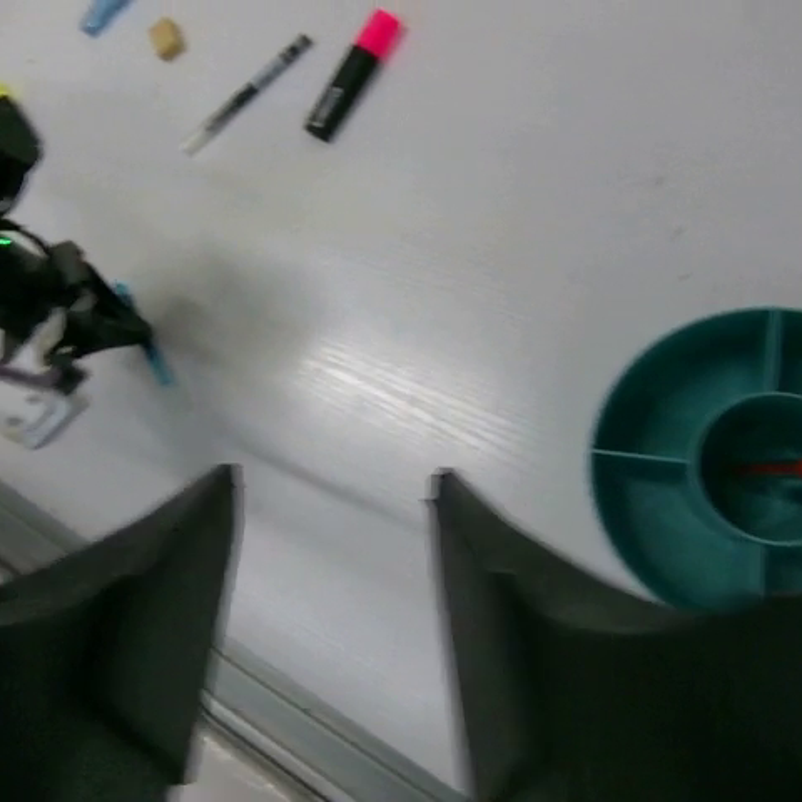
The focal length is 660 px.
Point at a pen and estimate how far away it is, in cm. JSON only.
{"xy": [301, 45], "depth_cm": 53.2}
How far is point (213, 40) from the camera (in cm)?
57.4
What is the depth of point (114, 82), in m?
0.61
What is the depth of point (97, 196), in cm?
59.6
